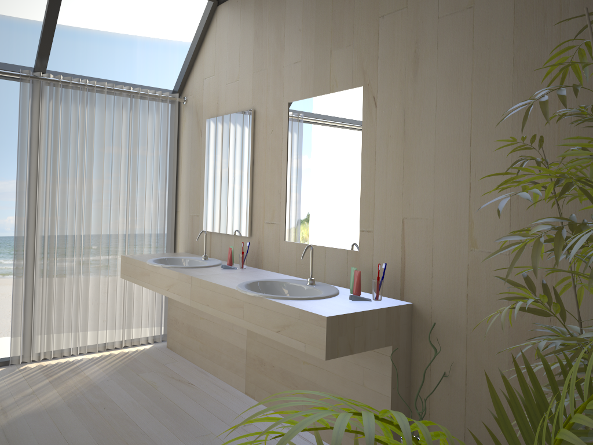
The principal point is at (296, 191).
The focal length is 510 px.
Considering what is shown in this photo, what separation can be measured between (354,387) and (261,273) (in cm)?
99

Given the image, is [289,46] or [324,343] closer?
[324,343]

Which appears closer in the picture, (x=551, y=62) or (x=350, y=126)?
(x=551, y=62)

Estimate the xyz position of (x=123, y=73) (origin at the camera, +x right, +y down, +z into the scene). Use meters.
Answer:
(-4.62, -3.16, 13.69)

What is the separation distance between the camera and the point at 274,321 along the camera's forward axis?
2340 mm

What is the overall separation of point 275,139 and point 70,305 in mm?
2009

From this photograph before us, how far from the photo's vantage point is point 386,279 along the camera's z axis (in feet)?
8.26

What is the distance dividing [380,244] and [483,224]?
585mm

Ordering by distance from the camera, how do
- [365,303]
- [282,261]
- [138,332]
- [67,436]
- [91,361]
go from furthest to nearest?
[138,332] > [91,361] > [282,261] > [67,436] > [365,303]

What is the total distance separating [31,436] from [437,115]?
8.40 ft

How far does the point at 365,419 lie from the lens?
0.57 m

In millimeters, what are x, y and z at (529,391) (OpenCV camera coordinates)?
(417, 357, 917)

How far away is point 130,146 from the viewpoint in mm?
4126

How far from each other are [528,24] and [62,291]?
3.46m

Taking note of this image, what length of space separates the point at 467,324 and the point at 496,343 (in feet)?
0.47

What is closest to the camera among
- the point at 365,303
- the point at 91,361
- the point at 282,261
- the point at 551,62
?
the point at 551,62

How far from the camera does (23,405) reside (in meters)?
2.99

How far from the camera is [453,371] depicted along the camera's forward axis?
2.20m

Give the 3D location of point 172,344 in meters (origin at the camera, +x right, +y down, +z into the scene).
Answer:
(-0.99, 1.22, 4.11)

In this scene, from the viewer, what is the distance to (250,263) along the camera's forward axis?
349 cm

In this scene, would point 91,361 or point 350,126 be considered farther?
point 91,361

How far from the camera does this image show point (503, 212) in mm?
2043

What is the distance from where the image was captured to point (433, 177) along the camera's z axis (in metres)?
2.32
